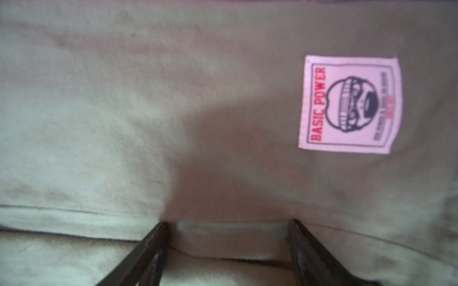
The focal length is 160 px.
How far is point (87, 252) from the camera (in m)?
0.101
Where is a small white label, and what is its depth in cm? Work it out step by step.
Position in the image: (352, 100)
Endpoints: (302, 101), (402, 106)
Apparent size = sqrt((402 - 302)^2 + (106 - 101)^2) = 100 px
Physical size: about 5.0 cm
Depth = focal length * physical size / apparent size = 160 * 5.0 / 100 = 8.0 cm
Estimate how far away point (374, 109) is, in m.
0.082
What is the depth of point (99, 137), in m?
0.089
